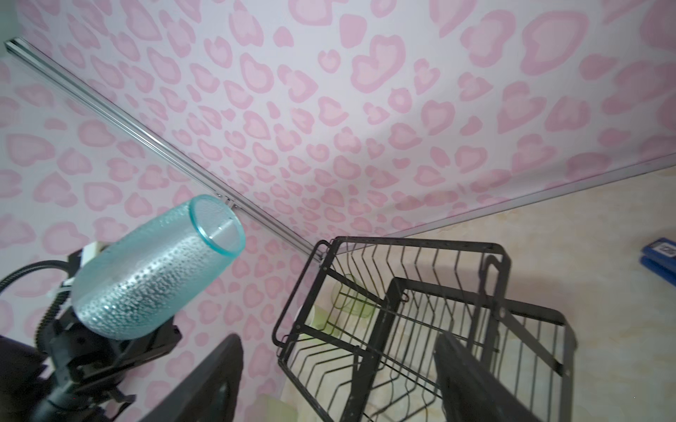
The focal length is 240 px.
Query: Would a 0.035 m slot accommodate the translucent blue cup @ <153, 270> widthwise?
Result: no
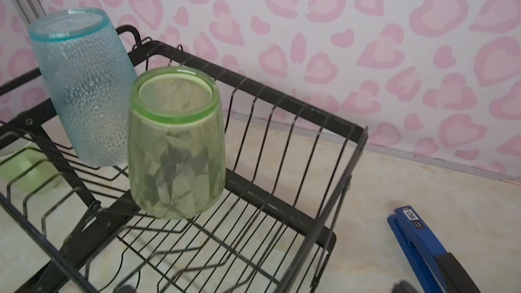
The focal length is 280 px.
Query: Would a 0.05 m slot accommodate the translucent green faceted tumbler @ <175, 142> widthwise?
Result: no
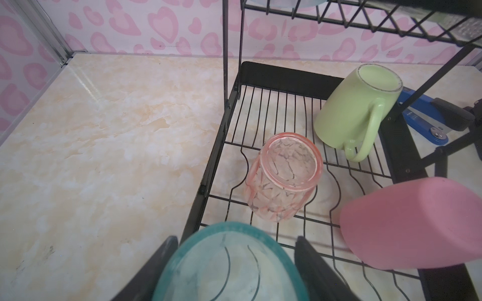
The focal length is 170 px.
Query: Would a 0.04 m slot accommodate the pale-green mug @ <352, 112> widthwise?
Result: no
